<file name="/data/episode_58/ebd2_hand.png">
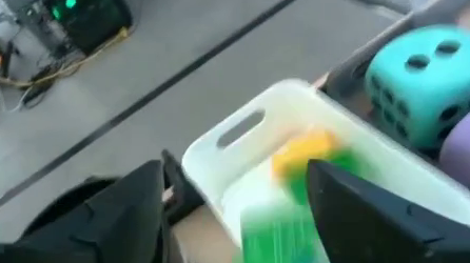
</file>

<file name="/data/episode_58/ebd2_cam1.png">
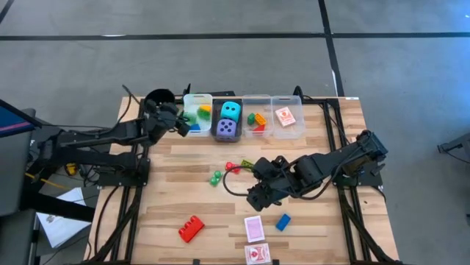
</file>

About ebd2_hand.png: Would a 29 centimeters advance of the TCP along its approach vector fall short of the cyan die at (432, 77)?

no

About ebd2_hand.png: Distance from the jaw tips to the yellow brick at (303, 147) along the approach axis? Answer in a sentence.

The approach-axis offset between the TCP and the yellow brick at (303, 147) is 19.6 centimeters.

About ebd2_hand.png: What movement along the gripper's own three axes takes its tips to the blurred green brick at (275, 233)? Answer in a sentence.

Getting the fingertips onto the blurred green brick at (275, 233) requires moving 4.4 centimeters right, 13.3 centimeters down and 13.0 centimeters forward.

